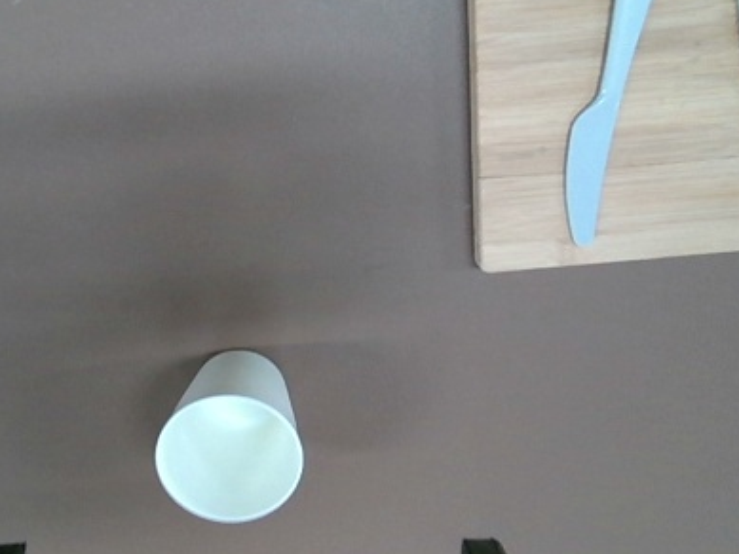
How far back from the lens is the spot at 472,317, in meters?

Close to 0.449 meters.

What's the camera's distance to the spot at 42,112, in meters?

Somewhere near 0.387 meters.

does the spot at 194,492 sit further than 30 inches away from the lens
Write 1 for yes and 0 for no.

0

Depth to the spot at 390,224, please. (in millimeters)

The camera is 427 millimeters from the spot at 390,224.

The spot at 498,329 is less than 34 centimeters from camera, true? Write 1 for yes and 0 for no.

0

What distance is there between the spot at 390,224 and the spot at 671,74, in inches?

Looks like 6.5 inches.

